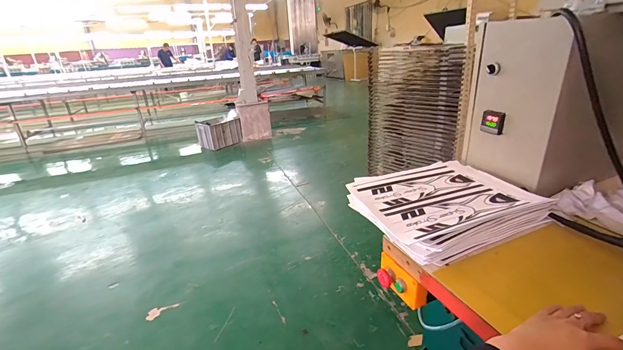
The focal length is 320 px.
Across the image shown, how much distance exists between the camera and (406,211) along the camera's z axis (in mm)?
626

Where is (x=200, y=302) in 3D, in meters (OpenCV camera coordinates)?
(-0.560, 0.645, 1.600)

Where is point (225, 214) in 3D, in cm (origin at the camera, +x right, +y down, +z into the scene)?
(-65.0, 29.6, 239.2)

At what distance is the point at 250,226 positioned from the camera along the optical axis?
2.270 metres

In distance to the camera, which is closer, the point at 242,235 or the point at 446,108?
the point at 446,108

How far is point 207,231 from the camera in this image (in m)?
2.189

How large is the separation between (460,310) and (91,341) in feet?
5.421

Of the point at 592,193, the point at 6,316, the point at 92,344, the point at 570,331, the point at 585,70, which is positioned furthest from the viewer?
the point at 6,316

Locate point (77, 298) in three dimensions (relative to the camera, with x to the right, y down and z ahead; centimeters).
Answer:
(-126.2, 67.0, 171.3)

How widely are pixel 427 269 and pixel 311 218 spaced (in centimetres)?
170.7

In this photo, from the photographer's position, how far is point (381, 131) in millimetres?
2094

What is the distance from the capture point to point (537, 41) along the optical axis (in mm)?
657

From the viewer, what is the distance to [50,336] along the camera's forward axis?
1489 mm

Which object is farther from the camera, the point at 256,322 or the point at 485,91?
the point at 256,322

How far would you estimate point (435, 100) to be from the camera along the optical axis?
1732 millimetres

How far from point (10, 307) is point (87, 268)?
1.204 ft

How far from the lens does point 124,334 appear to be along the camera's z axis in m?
1.462

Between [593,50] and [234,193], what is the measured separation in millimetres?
2421

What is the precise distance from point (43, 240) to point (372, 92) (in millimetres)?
2498

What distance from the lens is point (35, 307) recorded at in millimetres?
1674

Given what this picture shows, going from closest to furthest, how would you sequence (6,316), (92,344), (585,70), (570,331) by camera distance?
(570,331) → (585,70) → (92,344) → (6,316)

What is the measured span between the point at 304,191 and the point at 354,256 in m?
0.990
